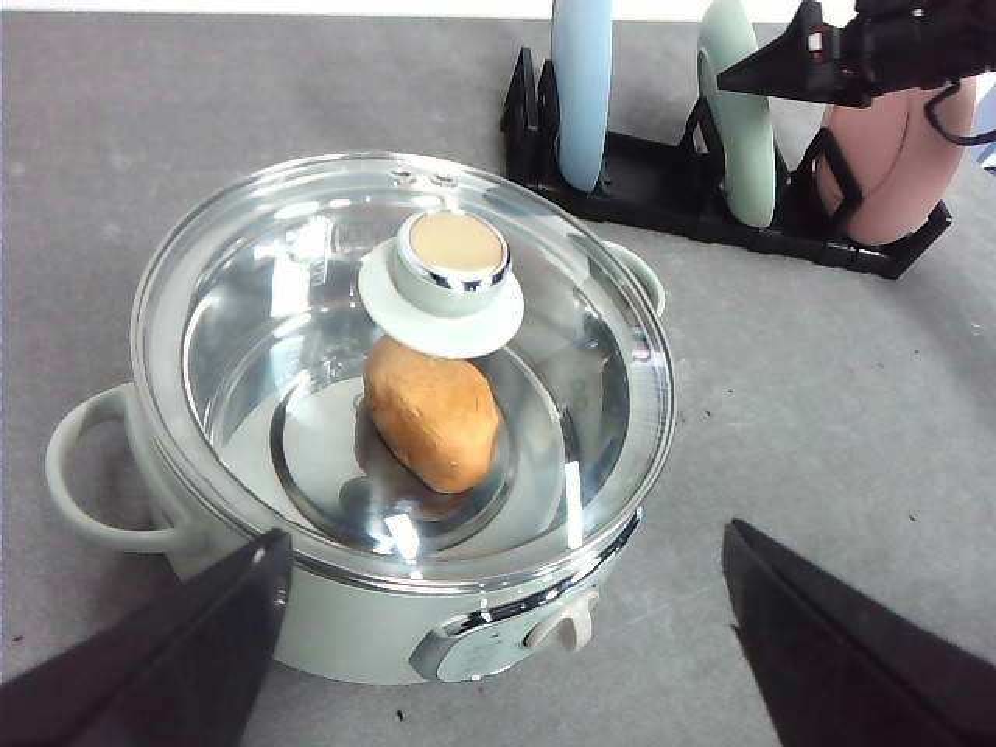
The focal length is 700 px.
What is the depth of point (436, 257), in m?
0.276
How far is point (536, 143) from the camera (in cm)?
58.9
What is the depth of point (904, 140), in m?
0.601
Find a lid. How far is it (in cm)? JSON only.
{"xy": [254, 322], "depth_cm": 36.5}
